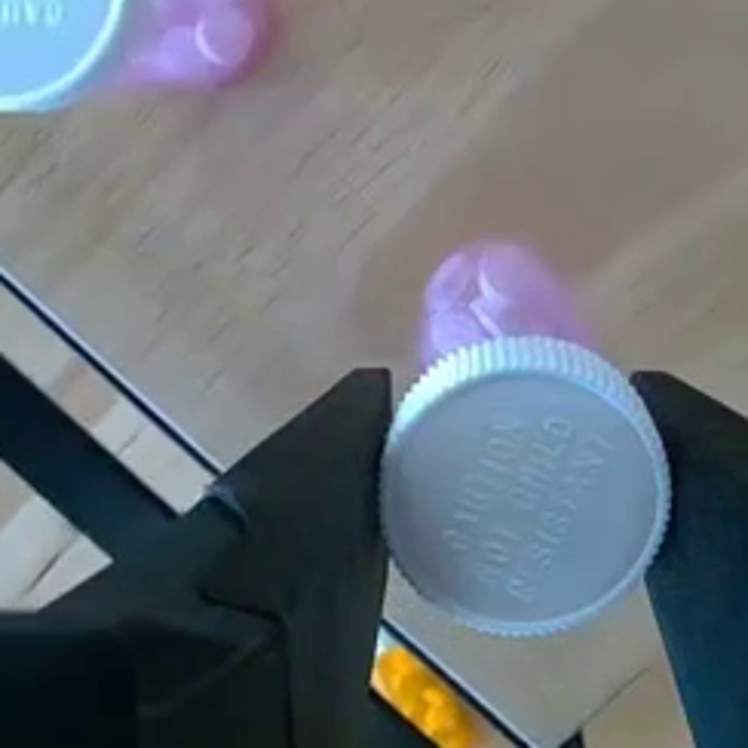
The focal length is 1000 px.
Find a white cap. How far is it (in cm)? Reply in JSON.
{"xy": [522, 458], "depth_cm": 8.8}
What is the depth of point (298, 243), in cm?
15.7
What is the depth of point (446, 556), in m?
0.090
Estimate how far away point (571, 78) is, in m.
0.150
